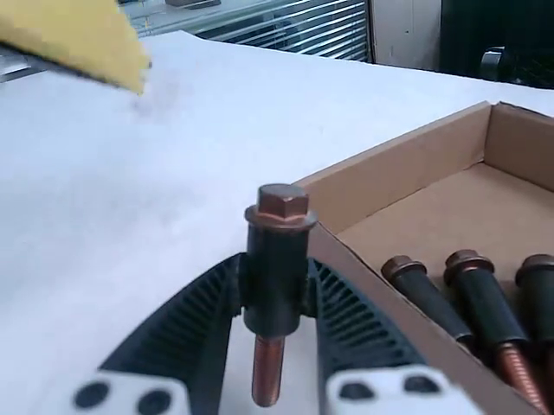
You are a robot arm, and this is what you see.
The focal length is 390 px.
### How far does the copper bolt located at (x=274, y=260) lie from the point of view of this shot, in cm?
11.4 cm

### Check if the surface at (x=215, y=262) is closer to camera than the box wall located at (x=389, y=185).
Yes

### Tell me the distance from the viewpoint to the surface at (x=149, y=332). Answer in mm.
92 mm

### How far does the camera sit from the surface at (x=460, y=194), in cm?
24.8 cm

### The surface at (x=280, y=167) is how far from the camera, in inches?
10.9 in

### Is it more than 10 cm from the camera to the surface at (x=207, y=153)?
Yes

